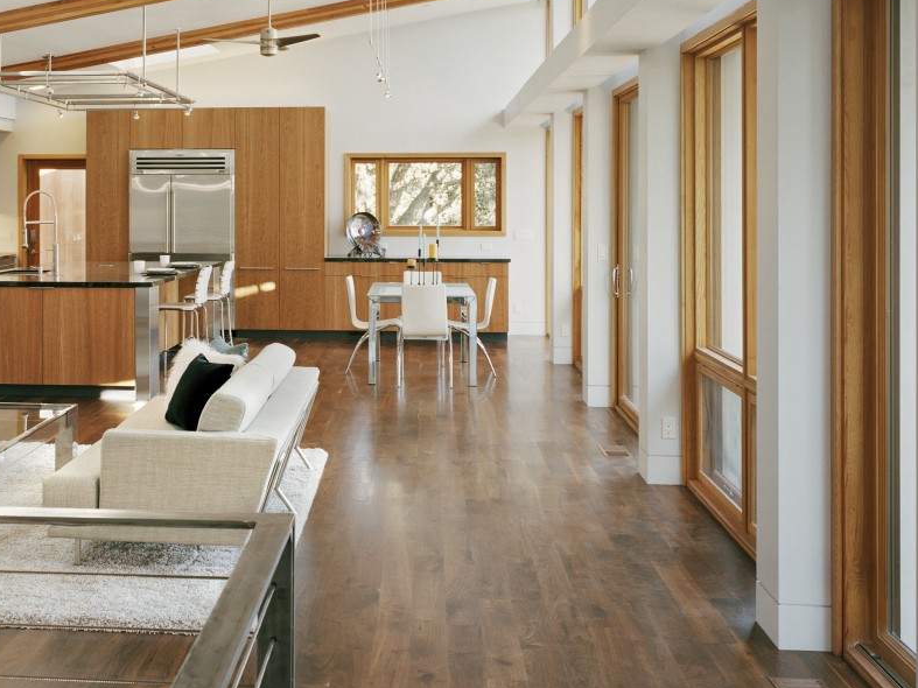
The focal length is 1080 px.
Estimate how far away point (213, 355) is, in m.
5.004
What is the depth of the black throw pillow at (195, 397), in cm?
421.9
